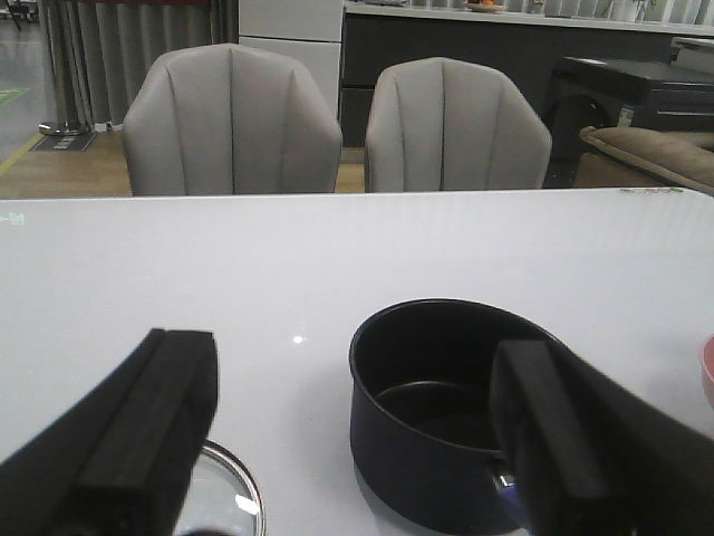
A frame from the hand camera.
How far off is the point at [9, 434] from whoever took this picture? 41.4 centimetres
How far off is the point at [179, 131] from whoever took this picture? 124.8 centimetres
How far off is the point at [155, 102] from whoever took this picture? 119.1 centimetres
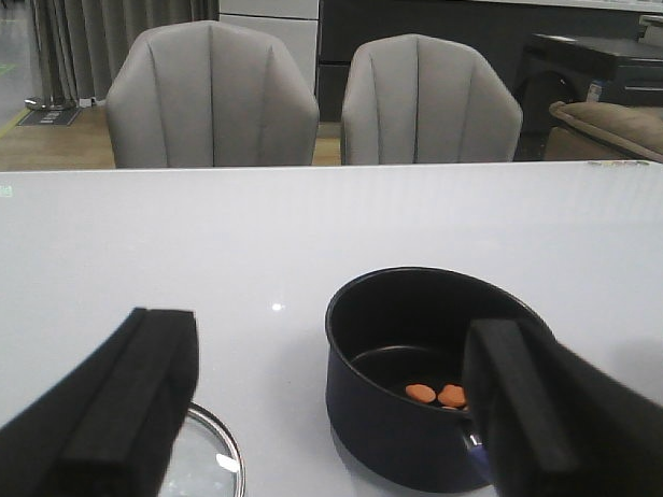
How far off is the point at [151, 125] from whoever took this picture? 121.1 centimetres
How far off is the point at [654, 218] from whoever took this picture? 82.1 centimetres
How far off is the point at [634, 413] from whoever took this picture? 7.4 centimetres
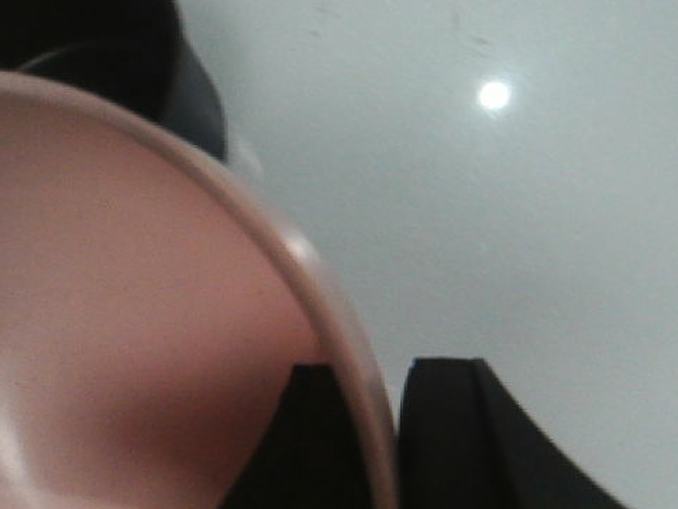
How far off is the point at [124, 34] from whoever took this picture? 38.5 centimetres
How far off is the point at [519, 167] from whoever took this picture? 34.0 centimetres
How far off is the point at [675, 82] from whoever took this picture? 34.2 centimetres
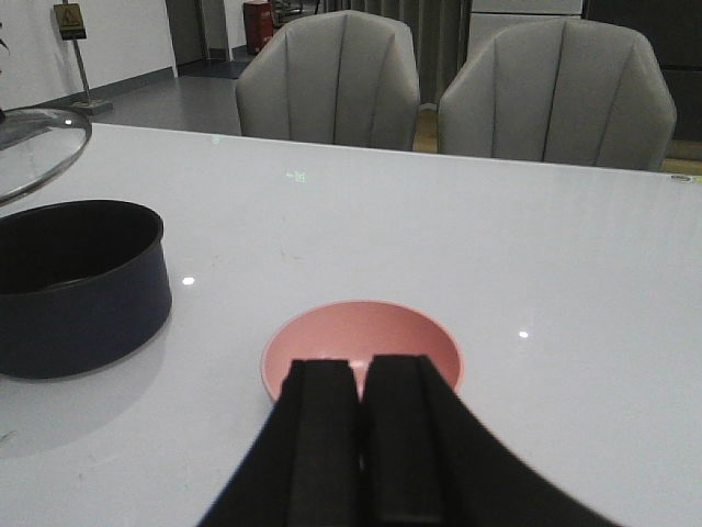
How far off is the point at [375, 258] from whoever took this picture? 60.2 centimetres
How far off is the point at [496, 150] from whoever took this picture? 127.7 centimetres
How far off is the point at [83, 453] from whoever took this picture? 36.8 centimetres
